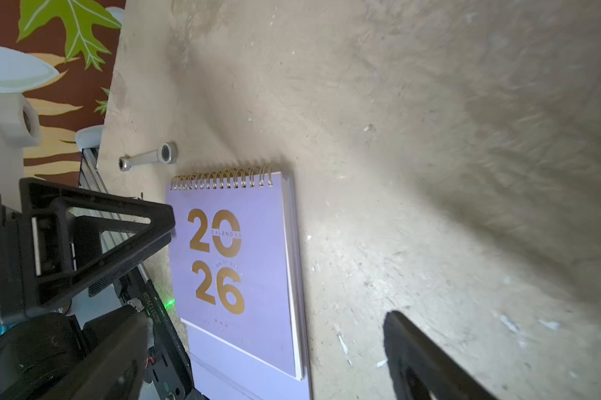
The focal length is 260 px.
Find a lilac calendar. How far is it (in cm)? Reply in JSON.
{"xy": [234, 253], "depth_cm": 20.7}
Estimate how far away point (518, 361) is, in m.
0.12
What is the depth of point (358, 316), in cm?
16.0
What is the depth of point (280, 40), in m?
0.18
